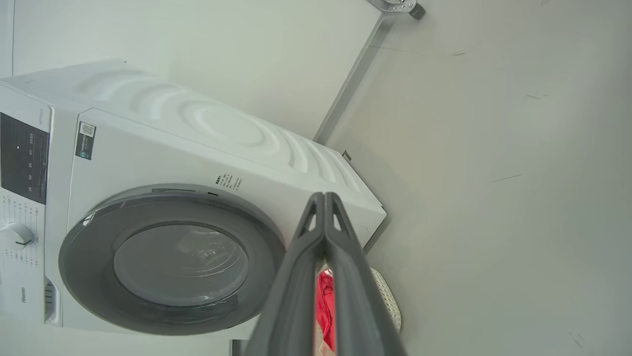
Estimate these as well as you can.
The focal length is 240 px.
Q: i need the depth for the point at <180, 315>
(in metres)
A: 0.553 metres
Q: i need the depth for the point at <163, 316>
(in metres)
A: 0.534 metres
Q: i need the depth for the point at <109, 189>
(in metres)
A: 0.386 metres
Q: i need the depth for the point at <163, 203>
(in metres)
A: 0.385 metres
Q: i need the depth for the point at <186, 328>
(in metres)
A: 0.545 metres
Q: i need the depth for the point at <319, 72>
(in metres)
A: 0.865 metres
